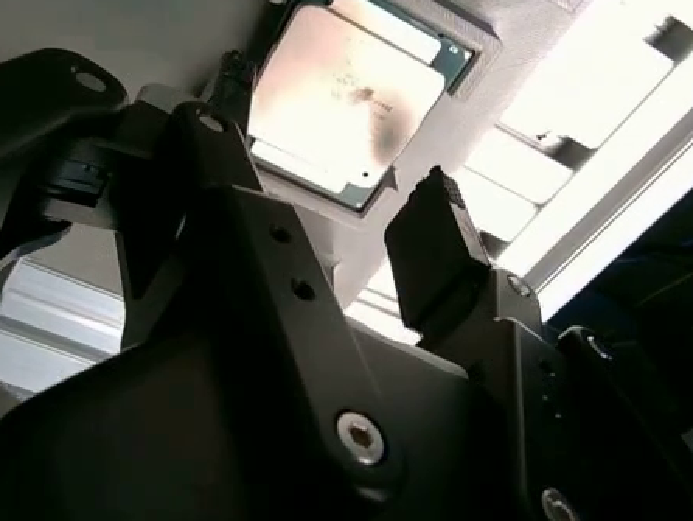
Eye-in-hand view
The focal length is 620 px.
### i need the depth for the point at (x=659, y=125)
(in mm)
190 millimetres or so.

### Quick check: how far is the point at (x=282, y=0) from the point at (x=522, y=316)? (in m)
Just about 0.088 metres.

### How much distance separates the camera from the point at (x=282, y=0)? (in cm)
It's about 14.2 centimetres away.

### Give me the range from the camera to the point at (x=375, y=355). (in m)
0.092 metres.

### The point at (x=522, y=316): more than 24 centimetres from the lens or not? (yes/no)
no

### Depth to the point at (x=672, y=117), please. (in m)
Roughly 0.189 metres from the viewpoint.

